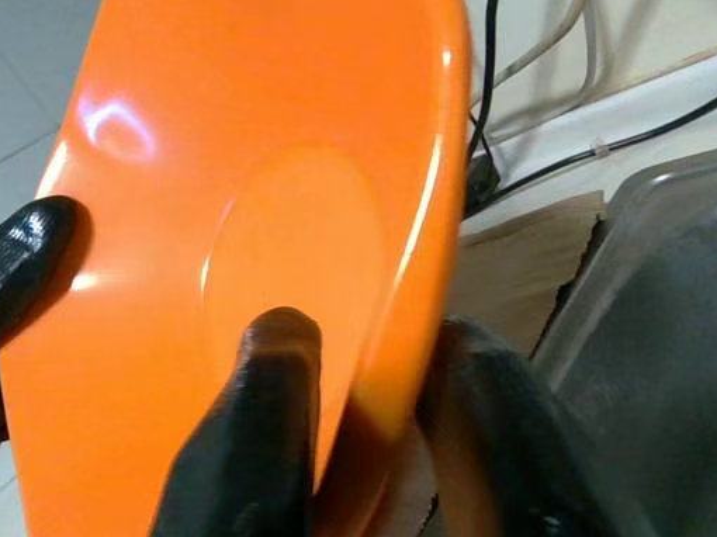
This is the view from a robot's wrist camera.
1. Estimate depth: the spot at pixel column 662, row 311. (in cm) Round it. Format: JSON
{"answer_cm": 32}
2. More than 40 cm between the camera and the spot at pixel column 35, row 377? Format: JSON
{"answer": false}
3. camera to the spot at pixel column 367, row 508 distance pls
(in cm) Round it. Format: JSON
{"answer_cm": 8}
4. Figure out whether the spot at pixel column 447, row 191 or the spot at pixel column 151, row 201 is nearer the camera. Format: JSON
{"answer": "spot at pixel column 447, row 191"}
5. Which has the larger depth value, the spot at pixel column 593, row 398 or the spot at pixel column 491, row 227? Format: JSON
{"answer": "spot at pixel column 491, row 227"}
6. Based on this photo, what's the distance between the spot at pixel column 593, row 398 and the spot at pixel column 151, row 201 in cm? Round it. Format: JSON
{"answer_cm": 23}
